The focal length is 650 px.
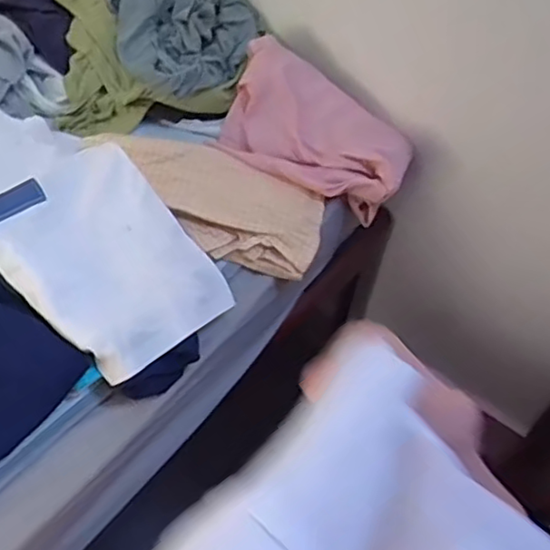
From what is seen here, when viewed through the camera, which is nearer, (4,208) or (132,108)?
(4,208)

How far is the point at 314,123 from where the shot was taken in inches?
34.51

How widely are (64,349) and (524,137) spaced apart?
0.612m

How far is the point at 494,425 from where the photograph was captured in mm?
1215

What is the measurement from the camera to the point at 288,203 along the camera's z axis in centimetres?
82.2

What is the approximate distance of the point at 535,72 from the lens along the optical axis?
711 mm

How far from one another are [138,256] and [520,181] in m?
0.558

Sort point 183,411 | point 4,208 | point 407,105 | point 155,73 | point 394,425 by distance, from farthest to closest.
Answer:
point 407,105
point 155,73
point 183,411
point 4,208
point 394,425

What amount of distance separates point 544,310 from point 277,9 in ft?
2.352

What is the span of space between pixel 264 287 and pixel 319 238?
0.319 feet

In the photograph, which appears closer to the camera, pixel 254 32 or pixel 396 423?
pixel 396 423

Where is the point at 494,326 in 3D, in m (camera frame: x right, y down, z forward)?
(0.412, 0.097, 1.222)

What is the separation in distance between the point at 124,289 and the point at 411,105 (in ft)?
1.724

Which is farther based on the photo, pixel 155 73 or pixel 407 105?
pixel 407 105

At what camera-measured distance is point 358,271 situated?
1126 millimetres

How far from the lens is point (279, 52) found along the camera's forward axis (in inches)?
35.09

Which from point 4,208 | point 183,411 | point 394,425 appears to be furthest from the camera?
point 183,411

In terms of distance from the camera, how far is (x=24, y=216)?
2.155 ft

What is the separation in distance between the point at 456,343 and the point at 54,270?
2.952 ft

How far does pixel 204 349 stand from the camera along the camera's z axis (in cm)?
67.5

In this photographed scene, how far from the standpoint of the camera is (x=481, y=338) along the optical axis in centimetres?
126.3

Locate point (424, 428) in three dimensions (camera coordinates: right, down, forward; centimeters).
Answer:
(4.5, 4.6, 19.3)

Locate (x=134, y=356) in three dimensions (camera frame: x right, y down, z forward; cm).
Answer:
(-13.6, 7.9, 62.3)
